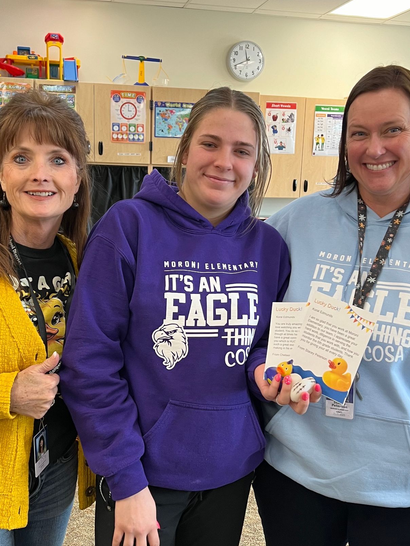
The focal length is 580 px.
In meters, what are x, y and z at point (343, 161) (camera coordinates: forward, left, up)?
(1.44, -0.34, 0.27)

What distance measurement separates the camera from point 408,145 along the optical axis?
1291 mm

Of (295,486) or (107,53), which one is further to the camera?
(107,53)

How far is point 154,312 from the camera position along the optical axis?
1189 millimetres

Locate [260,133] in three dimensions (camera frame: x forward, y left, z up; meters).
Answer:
(1.36, -0.13, 0.32)

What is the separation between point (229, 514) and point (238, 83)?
15.4ft

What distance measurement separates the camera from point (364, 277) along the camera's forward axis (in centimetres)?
131

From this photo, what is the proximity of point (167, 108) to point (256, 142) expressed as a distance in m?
3.54

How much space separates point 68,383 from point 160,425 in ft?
0.67

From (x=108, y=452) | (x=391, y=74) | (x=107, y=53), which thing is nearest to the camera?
(x=108, y=452)

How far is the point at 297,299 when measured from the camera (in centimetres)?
134

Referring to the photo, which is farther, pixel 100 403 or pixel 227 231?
pixel 227 231

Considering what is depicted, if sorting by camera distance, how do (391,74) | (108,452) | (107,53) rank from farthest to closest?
(107,53)
(391,74)
(108,452)

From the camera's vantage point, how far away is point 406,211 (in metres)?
1.32

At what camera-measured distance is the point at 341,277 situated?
1.32 metres

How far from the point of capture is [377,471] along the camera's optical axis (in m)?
1.23

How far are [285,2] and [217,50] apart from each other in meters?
0.70

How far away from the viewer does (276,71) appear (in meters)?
5.44

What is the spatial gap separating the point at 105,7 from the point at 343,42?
2.22 meters

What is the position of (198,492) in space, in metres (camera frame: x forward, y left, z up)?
(1.24, 0.01, -0.47)

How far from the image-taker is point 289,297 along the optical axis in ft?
4.44

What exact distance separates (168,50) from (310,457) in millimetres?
4558

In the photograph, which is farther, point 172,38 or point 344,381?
point 172,38
